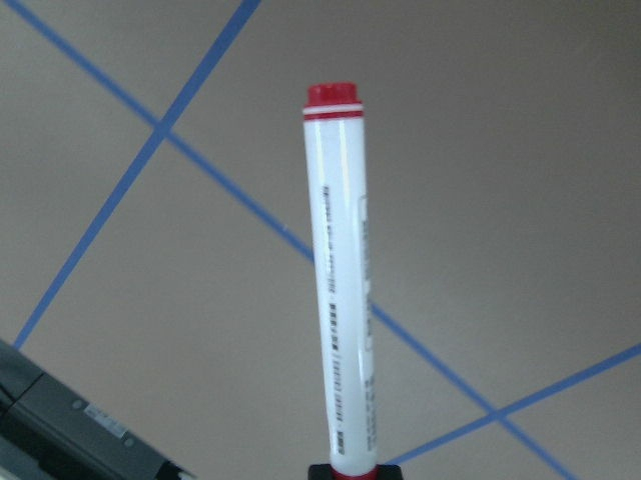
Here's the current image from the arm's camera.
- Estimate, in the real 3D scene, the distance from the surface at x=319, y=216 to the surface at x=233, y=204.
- Approximately 0.286 m.
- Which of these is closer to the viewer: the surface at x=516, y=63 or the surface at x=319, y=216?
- The surface at x=319, y=216 sits closer.
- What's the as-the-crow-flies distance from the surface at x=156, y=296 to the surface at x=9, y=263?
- Somewhere around 0.164 m.
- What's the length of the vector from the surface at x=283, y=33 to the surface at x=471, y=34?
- Just about 0.120 m.
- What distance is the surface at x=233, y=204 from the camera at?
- It's roughly 0.384 m from the lens.
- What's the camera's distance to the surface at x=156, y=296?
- Somewhere near 0.454 m.
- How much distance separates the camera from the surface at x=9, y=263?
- The camera is 0.477 m from the surface at x=9, y=263.
